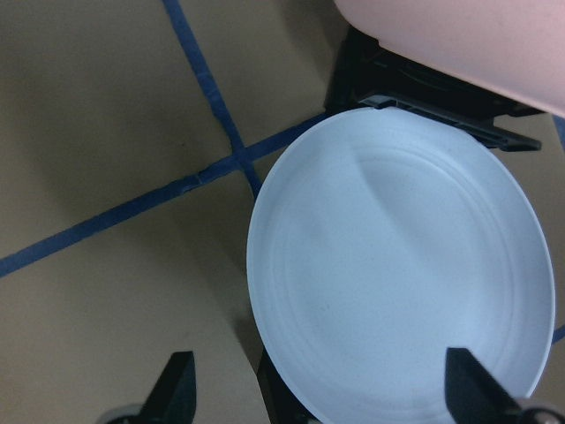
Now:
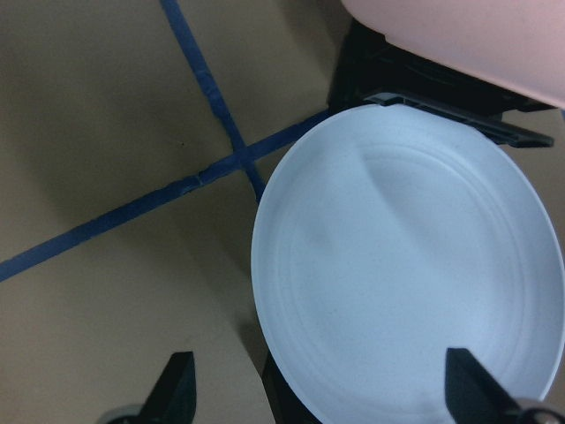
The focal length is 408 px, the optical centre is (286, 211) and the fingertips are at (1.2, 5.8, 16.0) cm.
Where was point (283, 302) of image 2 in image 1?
[275, 299]
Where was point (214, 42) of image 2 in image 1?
[216, 46]
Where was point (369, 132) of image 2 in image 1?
[364, 134]
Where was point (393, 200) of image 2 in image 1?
[386, 201]
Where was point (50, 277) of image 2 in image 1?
[53, 272]
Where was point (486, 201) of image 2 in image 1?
[478, 204]
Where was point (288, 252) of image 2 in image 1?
[280, 251]
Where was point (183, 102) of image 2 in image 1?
[184, 103]
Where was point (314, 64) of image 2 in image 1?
[312, 68]
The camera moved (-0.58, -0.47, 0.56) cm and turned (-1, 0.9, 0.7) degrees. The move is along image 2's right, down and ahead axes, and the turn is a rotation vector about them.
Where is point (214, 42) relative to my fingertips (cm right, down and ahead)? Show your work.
Match in image 1: (216, 46)
Lens distortion: small
Corrected for the turn = (216, 46) rotated by (1, -0.9, -0.7) degrees = (207, 38)
Parallax in x = 207 − 214 = -7 px, too small to triangulate
Depth by eye ≈ 24.3 cm
Right of the camera = (x − centre x) × depth / focal length = (214 − 286) × 24.3 / 408 = -4.3 cm
Down from the camera = (y − centre y) × depth / focal length = (42 − 211) × 24.3 / 408 = -10.1 cm
From the fingertips = (right, down, depth) − fingertips = (-4.3, -10.1, 24.3) − (1.2, 5.8, 16.0) = (-5.5, -15.9, 8.3) cm
Would the fingertips close on that exact spot? no
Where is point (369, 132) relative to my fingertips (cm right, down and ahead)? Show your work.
Match in image 1: (364, 134)
Lens distortion: small
Corrected for the turn = (364, 134) rotated by (1, -0.9, -0.7) degrees = (357, 126)
Parallax in x = 357 − 369 = -12 px
Pixels from centre = 357 − 286 = 71 px
Depth = (focal length × move right − pixels from centre × move ahead) / parallax = (408 × (-0.58) − 71 × 0.56) / (-12) = (-236.64 − 39.76) / (-12) = -276.4 / (-12) = 23.0 cm
Right of the camera = (x − centre x) × depth / focal length = (369 − 286) × 23.0 / 408 = 4.7 cm
Down from the camera = (y − centre y) × depth / focal length = (132 − 211) × 23.0 / 408 = -4.5 cm
From the fingertips = (right, down, depth) − fingertips = (4.7, -4.5, 23.0) − (1.2, 5.8, 16.0) = (3.5, -10.3, 7.0) cm
Would the fingertips close on that exact spot? no
